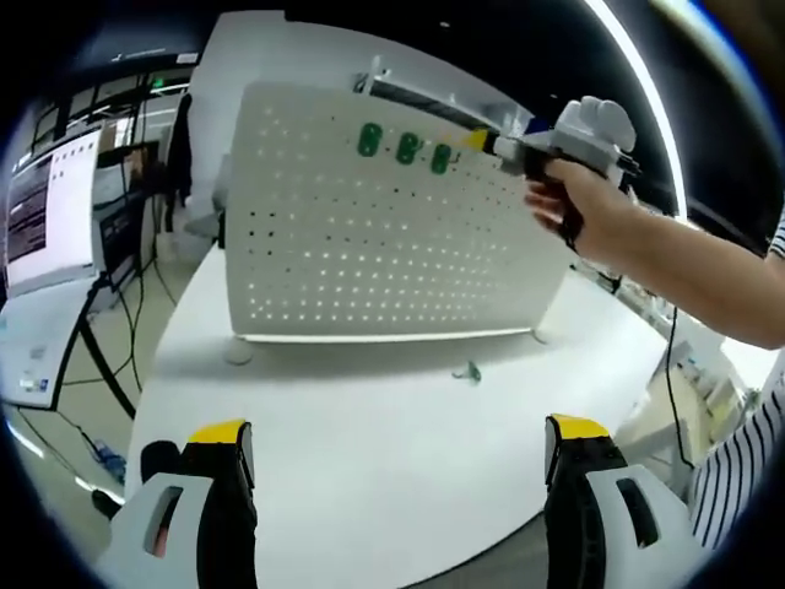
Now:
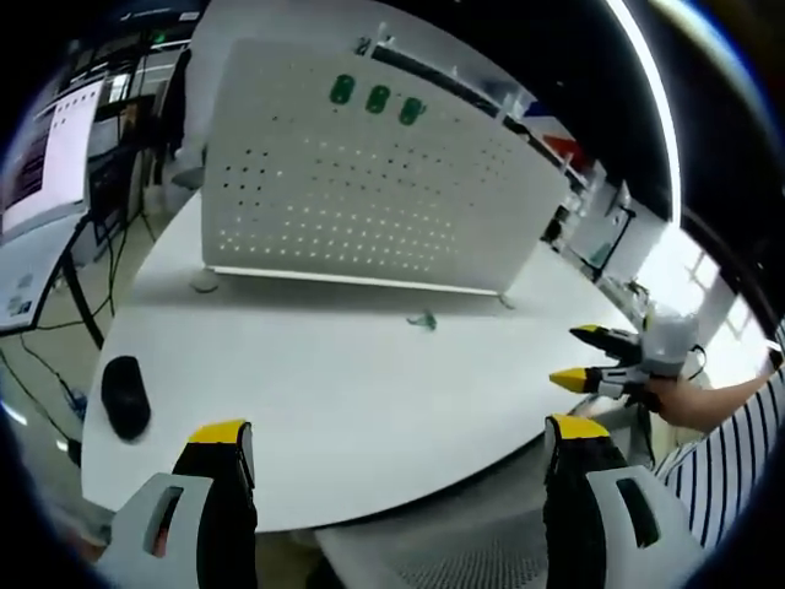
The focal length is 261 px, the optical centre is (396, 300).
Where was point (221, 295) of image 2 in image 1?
[257, 367]
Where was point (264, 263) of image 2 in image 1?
[297, 329]
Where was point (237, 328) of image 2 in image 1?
[279, 402]
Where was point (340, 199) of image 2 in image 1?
[373, 259]
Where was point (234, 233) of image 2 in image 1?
[265, 301]
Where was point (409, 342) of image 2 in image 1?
[455, 399]
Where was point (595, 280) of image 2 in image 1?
[614, 291]
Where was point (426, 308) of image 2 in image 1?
[469, 360]
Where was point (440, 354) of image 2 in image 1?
[487, 405]
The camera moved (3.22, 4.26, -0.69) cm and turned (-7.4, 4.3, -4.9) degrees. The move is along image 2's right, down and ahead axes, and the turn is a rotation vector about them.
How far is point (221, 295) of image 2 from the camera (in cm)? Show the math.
In image 1: (257, 367)
Lens distortion: too large to triangulate
Depth ≈ 33.8 cm
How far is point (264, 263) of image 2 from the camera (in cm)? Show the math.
In image 1: (297, 329)
Lens distortion: too large to triangulate
Depth ≈ 39.5 cm
